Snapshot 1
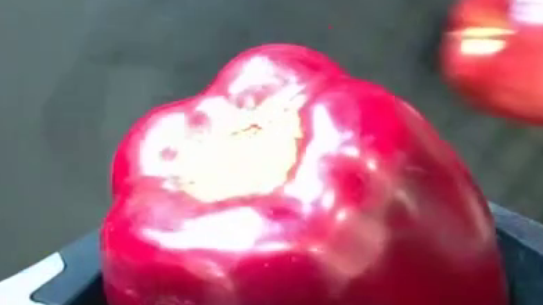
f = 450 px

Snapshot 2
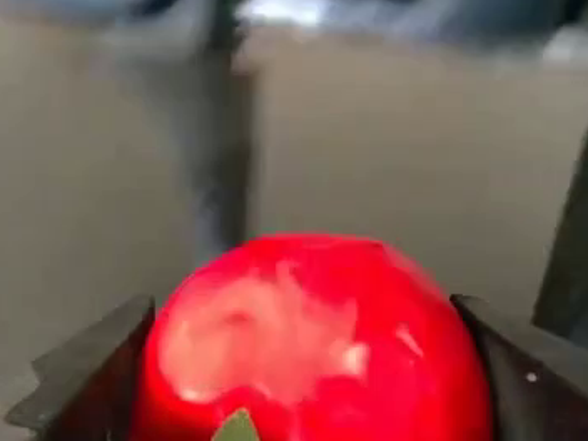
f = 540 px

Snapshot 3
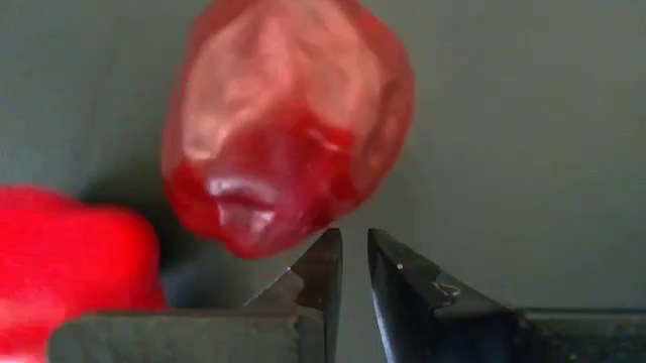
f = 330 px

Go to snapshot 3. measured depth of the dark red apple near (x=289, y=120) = 8 centimeters
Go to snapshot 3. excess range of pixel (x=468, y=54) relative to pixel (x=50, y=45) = 4 centimeters
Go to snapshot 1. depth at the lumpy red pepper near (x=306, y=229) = 6 centimeters
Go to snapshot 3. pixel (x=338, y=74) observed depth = 8 centimeters
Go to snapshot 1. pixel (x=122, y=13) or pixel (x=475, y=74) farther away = pixel (x=122, y=13)
